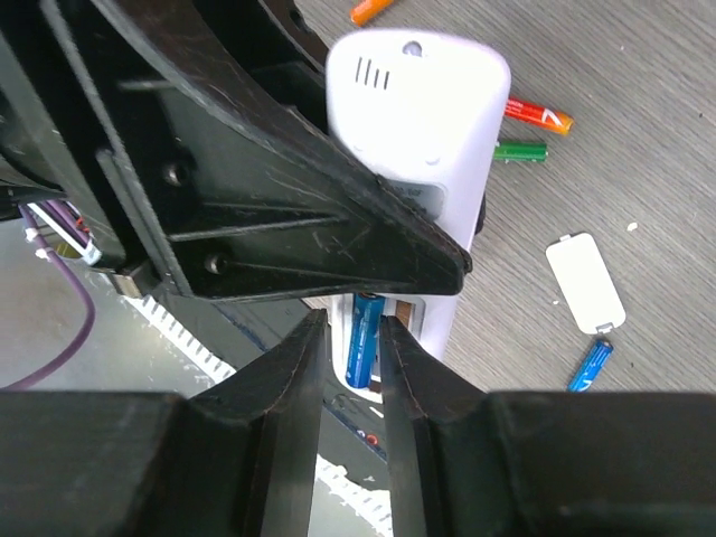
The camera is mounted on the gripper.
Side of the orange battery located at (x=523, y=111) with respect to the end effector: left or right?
right
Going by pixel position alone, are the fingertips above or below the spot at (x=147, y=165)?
below
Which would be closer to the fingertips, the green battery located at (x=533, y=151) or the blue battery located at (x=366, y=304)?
blue battery
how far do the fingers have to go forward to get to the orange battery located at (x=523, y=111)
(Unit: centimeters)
13.8
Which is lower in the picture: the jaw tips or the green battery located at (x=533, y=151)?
the jaw tips
